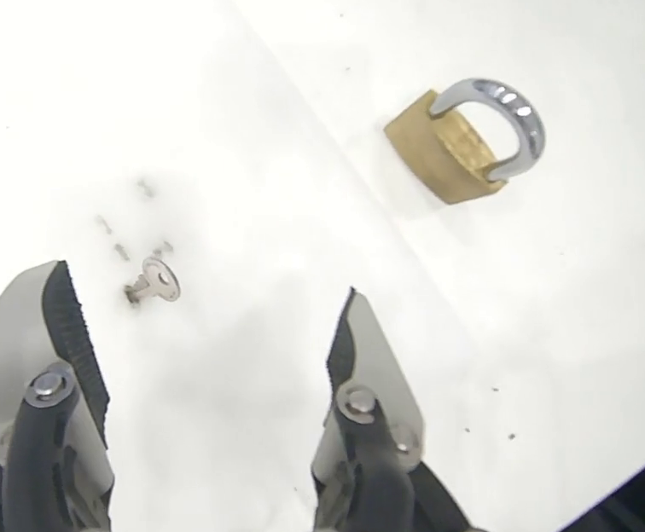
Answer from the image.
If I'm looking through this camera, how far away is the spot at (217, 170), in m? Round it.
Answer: 0.18 m.
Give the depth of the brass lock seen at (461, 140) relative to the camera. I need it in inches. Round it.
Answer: 7 in.
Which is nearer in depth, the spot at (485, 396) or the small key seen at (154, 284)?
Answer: The small key seen at (154, 284).
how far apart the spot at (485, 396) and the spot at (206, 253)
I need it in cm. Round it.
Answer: 14 cm.
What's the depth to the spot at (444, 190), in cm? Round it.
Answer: 19 cm.
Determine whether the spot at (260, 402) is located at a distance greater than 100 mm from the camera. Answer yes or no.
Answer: Yes.
